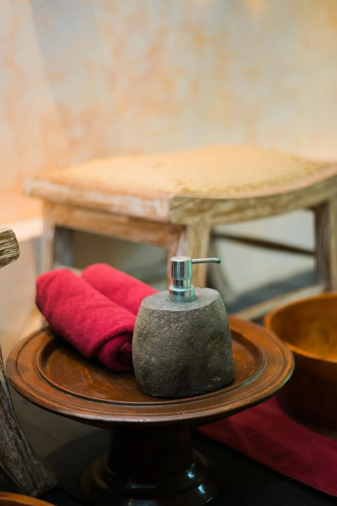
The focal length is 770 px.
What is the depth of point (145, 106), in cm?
165.4
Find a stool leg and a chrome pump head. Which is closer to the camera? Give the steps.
Stool leg: at (47, 238), depth ≈ 135.2 cm
Chrome pump head: at (184, 277), depth ≈ 83.1 cm
Compare the depths: 83.1 < 135.2
Closer to the camera: chrome pump head
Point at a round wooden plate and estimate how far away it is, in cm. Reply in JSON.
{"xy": [122, 391], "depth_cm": 85.9}
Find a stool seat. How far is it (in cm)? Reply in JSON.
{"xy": [195, 172], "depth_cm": 120.5}
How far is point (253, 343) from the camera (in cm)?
94.6
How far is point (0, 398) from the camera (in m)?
0.873
